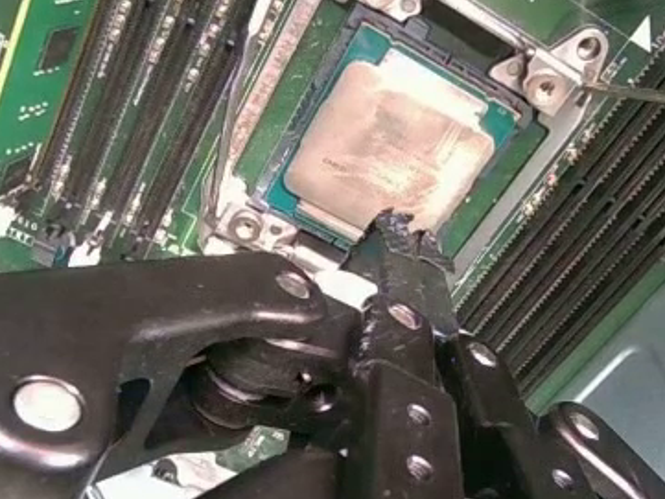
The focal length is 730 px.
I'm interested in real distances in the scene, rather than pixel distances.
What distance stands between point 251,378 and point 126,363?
0.03 m

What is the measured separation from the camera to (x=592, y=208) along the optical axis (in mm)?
197

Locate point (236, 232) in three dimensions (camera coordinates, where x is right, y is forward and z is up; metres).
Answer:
(-0.026, 0.198, 0.004)

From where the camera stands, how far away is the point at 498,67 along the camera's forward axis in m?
0.18

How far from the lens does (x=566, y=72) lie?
0.577 ft

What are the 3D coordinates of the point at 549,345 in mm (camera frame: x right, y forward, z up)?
(66, 220, -29)

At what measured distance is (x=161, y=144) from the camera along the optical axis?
0.19 meters

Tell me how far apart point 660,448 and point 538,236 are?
0.06m

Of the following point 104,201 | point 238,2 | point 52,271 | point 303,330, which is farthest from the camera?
point 104,201

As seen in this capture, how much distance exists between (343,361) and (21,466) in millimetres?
56

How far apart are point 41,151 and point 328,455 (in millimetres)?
135

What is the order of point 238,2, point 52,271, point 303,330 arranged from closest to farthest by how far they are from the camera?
point 52,271, point 303,330, point 238,2

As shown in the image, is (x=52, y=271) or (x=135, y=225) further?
(x=135, y=225)

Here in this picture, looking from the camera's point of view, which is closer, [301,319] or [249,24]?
[301,319]

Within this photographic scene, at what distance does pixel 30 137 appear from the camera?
177mm

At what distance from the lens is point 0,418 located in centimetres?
6.4

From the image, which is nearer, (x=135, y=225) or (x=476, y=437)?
(x=476, y=437)

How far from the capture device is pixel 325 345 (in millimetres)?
110

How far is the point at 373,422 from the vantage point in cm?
8.7

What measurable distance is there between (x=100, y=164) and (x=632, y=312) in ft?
0.51

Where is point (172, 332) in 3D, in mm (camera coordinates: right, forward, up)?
(-19, 89, -10)

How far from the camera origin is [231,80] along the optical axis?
184 mm
